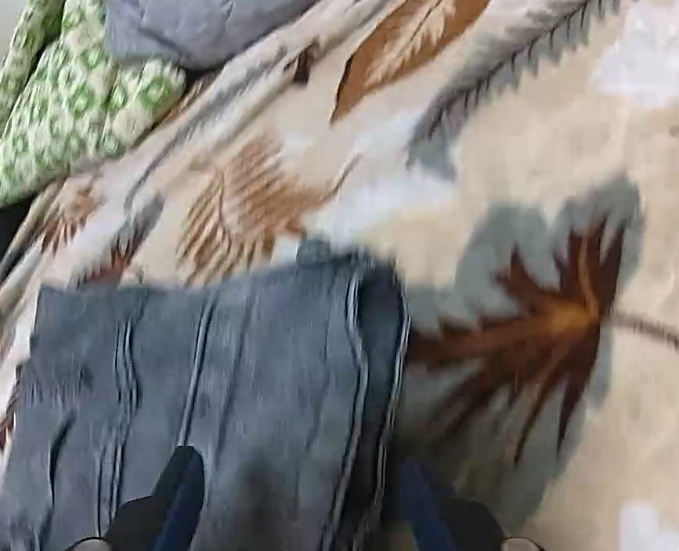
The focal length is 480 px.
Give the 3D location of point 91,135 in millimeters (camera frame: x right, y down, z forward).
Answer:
(-311, -188, 543)

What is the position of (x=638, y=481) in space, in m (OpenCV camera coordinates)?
(0.096, 0.060, 0.120)

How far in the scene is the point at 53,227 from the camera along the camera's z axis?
1.850 ft

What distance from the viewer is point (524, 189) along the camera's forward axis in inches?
8.28

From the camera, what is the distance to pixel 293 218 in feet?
0.958

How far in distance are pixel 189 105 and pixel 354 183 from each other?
0.369 metres

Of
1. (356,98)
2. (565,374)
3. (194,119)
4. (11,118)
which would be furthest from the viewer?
(11,118)

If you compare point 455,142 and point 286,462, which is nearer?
point 286,462

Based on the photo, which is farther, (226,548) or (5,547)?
(5,547)

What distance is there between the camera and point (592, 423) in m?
0.139

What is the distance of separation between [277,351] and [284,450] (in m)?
0.037

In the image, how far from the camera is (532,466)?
5.59 inches

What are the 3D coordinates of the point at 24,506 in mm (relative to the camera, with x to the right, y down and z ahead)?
(-159, 114, 186)

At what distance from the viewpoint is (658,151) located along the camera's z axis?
0.585 feet

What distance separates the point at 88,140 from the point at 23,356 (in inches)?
11.30

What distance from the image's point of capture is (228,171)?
1.231 ft

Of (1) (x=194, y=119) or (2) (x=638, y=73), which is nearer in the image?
(2) (x=638, y=73)

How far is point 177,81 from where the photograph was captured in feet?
1.752

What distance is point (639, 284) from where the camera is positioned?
15.6 centimetres

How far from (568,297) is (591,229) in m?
0.034

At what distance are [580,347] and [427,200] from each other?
0.098 metres

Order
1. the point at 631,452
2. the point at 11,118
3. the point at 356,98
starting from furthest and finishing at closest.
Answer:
1. the point at 11,118
2. the point at 356,98
3. the point at 631,452

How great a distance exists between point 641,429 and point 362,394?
9.5 cm
